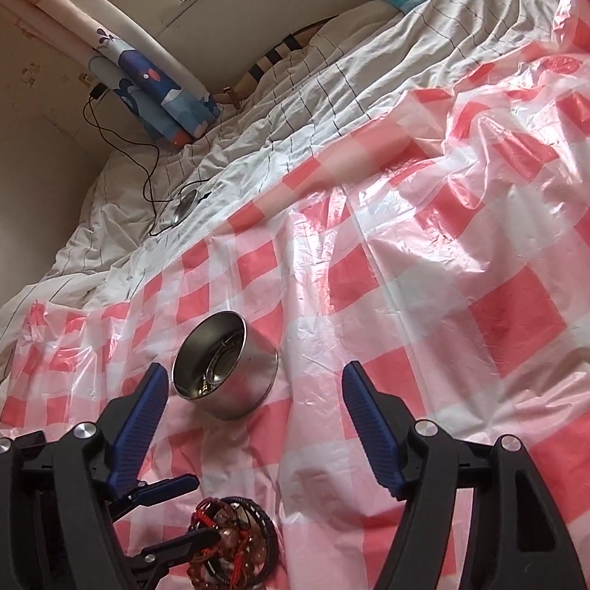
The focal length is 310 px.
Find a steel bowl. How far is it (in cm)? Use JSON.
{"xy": [232, 379], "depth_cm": 25.0}
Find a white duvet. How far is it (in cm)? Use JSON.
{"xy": [370, 54], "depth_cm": 45.2}
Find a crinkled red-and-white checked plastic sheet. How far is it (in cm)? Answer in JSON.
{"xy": [469, 244], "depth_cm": 18.5}
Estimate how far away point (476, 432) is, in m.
0.14
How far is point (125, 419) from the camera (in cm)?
8.2
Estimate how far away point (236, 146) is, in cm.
70.4
